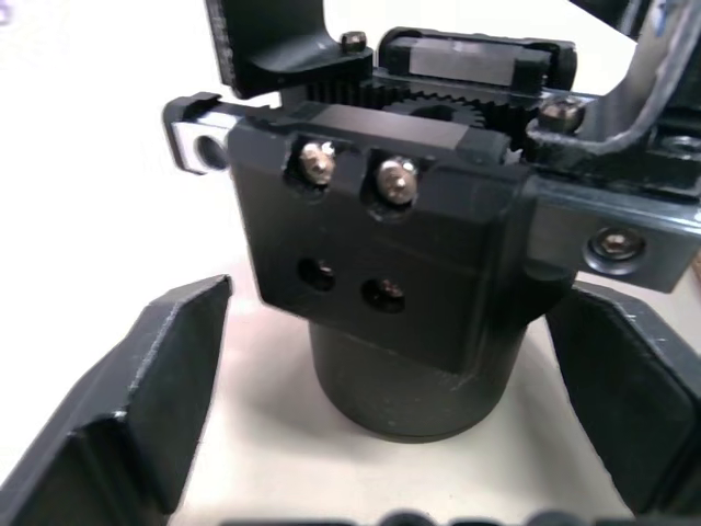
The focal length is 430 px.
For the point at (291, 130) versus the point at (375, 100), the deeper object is the point at (375, 100).
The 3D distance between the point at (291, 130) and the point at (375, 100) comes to 29 mm.
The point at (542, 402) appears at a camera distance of 96 mm.
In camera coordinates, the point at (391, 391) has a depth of 84 mm.
